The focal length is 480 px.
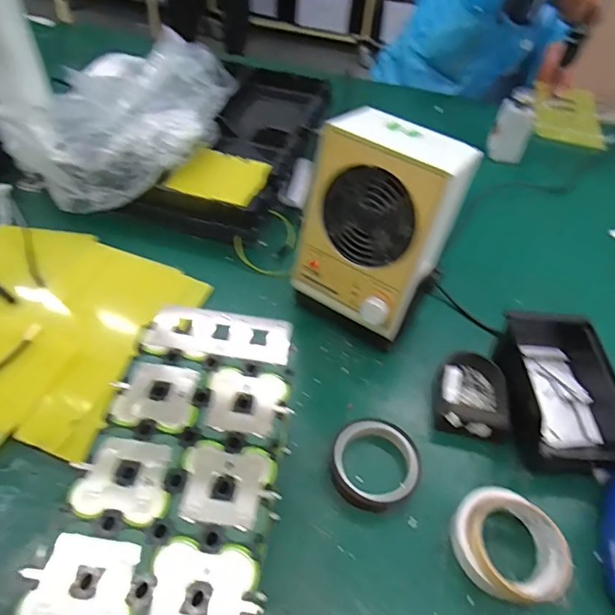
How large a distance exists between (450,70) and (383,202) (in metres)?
0.73

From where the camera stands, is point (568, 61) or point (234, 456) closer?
point (234, 456)

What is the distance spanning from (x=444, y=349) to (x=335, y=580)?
0.30m

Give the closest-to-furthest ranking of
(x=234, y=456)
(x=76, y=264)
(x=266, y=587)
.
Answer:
(x=234, y=456) → (x=266, y=587) → (x=76, y=264)

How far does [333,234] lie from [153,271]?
272 millimetres

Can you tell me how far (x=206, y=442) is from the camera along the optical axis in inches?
14.32

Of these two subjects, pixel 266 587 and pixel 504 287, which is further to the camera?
pixel 504 287

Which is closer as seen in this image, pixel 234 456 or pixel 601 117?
pixel 234 456

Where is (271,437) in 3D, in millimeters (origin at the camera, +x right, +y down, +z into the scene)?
(-28, 101, 372)

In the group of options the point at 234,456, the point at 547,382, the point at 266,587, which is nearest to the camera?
the point at 234,456

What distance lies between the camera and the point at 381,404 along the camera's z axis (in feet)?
1.85

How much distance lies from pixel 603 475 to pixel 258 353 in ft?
1.35

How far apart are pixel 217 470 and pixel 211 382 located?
0.254ft

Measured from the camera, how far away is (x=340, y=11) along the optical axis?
2.53m

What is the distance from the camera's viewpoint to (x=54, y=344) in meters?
0.54

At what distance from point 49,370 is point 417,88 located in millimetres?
1011

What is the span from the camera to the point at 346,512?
0.48 m

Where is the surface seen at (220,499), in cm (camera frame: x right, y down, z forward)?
(-6.1, 13.4, 33.6)

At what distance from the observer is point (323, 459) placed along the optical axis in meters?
0.50

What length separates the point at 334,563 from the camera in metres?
0.44

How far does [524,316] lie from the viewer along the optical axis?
1.889 feet

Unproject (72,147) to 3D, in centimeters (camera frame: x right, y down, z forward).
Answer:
(-32.9, -22.4, 67.0)

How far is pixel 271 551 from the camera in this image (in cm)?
43.6
